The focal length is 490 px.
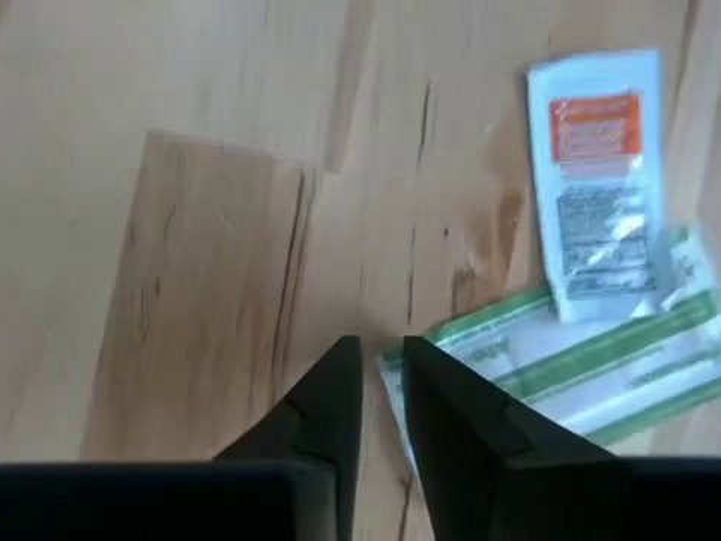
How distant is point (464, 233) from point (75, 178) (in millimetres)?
88

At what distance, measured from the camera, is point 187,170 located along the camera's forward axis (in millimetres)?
106

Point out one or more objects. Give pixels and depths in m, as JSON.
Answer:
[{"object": "green-and-white strip packet", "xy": [588, 361], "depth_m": 0.117}]

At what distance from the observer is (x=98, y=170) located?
0.341ft

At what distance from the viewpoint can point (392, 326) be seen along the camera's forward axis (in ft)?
0.37

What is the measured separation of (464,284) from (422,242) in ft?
0.04

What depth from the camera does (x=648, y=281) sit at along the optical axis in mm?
119

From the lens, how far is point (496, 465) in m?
0.06

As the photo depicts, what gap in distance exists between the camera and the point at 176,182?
0.348ft

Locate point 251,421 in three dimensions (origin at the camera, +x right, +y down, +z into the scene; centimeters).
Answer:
(-2.4, 3.4, 10.8)

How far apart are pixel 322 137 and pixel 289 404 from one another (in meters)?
0.06

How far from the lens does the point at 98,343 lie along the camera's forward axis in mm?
104

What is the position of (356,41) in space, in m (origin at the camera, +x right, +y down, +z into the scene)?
(-0.001, -0.052, 0.111)

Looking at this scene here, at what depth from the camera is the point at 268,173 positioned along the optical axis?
0.356 feet

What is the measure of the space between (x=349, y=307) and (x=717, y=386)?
0.302 feet
